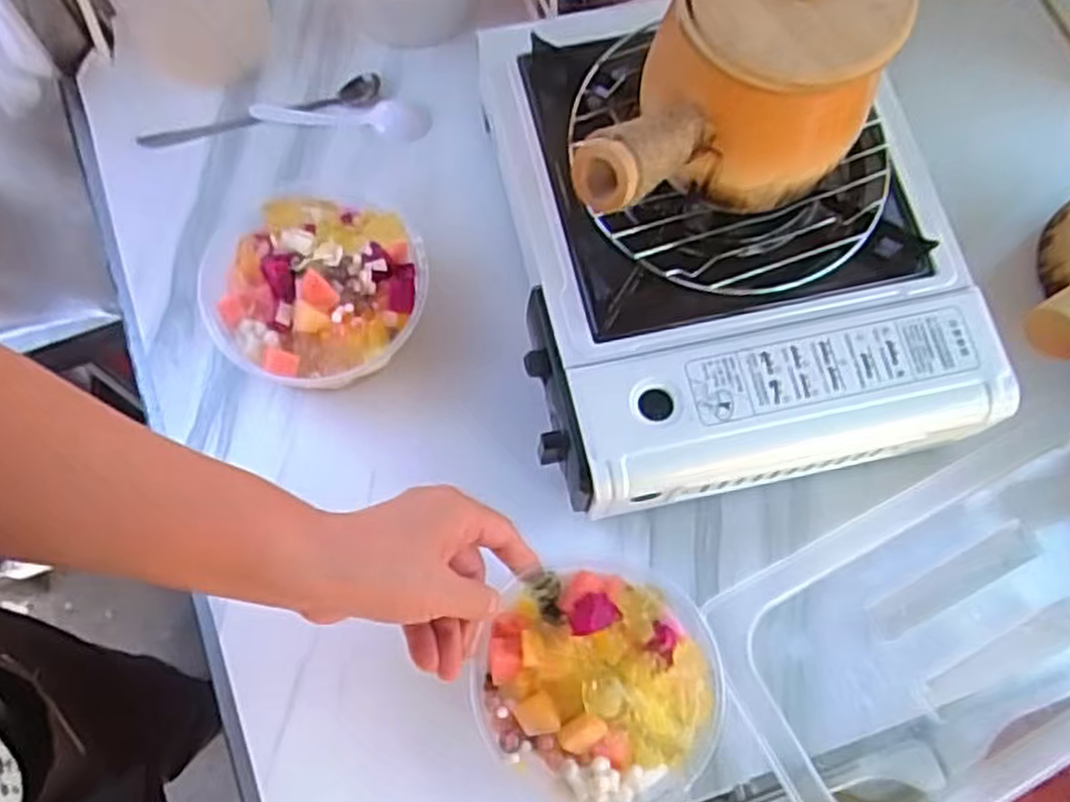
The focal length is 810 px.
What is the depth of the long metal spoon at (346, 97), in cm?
61.1
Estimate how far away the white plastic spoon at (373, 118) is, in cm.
61.2
